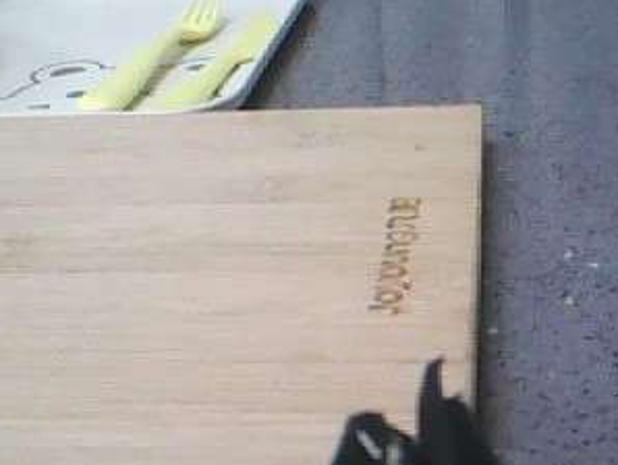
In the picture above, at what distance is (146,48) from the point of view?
20.57 inches

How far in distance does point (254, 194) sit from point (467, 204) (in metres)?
0.073

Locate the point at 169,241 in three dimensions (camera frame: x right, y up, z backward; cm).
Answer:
(-4.3, -0.3, -32.0)

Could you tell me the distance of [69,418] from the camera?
246 mm

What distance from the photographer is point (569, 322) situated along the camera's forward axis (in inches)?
11.33

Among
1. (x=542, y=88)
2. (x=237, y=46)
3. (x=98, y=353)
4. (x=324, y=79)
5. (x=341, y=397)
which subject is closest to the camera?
(x=341, y=397)

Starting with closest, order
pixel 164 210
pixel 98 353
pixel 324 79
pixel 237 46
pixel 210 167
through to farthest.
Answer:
pixel 98 353, pixel 164 210, pixel 210 167, pixel 324 79, pixel 237 46

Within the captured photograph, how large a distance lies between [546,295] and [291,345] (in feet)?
0.283

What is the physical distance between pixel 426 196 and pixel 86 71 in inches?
10.15

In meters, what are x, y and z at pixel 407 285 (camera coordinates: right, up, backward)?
(0.027, -0.015, -0.282)

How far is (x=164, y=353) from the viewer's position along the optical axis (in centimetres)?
26.4

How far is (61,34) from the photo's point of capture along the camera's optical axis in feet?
1.955

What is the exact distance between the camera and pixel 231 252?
1.015 feet

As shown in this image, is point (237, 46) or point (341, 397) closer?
point (341, 397)

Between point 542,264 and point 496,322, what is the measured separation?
1.47 inches

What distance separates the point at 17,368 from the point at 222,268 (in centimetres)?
6.3

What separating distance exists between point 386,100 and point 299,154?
107mm

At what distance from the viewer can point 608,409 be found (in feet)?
0.828

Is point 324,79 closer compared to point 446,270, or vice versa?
point 446,270

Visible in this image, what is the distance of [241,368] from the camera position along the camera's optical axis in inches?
10.05

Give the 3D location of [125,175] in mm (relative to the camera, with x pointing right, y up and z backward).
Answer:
(-65, 20, -370)

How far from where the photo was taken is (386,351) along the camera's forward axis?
0.835 ft

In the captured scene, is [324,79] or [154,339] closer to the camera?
[154,339]
